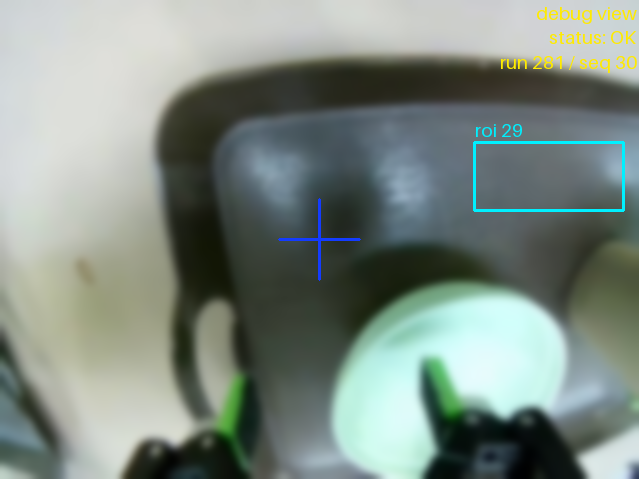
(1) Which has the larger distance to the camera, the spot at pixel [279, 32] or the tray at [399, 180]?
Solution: tray at [399, 180]
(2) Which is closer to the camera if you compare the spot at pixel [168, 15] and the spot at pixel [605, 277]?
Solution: spot at pixel [168, 15]
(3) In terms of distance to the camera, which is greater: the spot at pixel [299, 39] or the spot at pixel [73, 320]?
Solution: spot at pixel [73, 320]
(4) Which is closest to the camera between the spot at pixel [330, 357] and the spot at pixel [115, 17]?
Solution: spot at pixel [115, 17]
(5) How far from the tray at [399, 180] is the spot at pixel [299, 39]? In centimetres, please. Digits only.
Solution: 7.7
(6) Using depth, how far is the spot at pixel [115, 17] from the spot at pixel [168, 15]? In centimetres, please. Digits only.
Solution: 2.7
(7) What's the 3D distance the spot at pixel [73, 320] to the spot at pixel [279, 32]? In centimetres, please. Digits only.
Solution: 18.3
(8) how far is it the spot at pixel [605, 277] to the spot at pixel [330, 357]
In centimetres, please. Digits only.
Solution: 16.3
